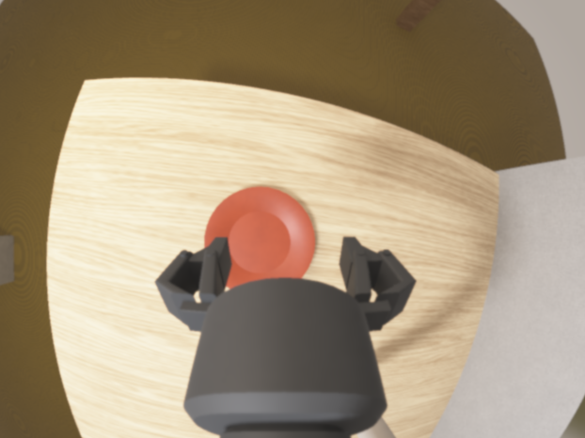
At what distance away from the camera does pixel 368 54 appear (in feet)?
4.557

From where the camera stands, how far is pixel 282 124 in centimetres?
42.0

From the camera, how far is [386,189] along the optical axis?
456 mm

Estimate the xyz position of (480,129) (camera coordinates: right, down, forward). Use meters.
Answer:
(1.600, -0.775, 1.586)

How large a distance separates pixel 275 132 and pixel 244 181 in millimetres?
103

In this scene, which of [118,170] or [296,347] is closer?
[296,347]

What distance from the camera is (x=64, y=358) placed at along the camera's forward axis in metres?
0.321

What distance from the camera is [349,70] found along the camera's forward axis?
4.453 ft

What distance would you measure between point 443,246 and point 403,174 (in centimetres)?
19.2

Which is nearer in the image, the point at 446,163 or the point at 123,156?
the point at 123,156

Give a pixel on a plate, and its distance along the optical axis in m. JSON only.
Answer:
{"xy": [263, 234], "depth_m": 0.408}

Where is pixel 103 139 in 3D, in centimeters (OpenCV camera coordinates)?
(-35.7, -15.4, 35.7)

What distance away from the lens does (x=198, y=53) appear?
1185 millimetres

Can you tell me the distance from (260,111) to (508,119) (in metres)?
2.744

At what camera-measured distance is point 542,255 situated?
14.51 inches

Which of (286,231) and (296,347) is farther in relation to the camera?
(286,231)

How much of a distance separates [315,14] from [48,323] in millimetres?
2833

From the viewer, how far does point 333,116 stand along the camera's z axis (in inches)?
17.26
